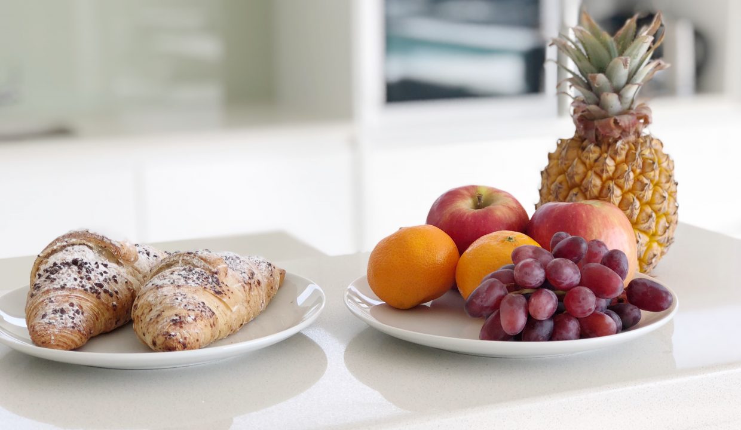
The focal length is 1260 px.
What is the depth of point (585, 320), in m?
0.94
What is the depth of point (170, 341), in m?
0.90
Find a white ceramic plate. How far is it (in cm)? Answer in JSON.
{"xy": [466, 331], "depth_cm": 98.9}
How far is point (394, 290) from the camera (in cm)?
102.0
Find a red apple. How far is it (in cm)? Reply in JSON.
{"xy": [586, 226], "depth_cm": 107.9}
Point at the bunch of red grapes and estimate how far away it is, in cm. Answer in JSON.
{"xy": [563, 294], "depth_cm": 95.1}
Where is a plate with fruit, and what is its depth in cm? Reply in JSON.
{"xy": [508, 293], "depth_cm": 95.5}
